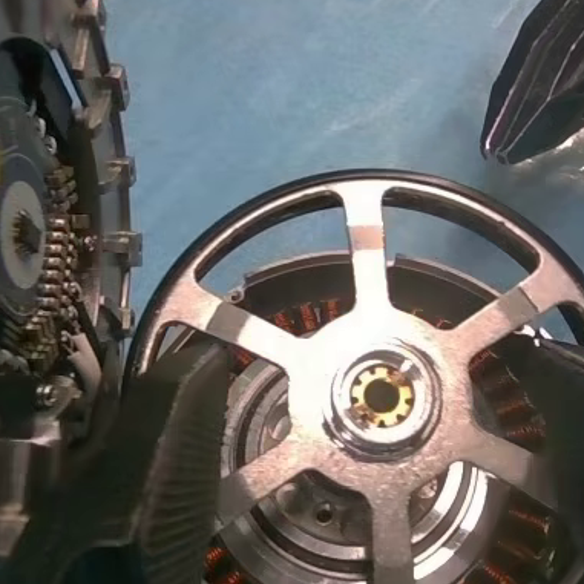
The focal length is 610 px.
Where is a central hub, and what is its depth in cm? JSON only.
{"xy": [382, 394], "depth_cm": 9.6}
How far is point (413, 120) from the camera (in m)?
0.219
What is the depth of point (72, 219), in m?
0.106
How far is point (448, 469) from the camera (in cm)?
9.7
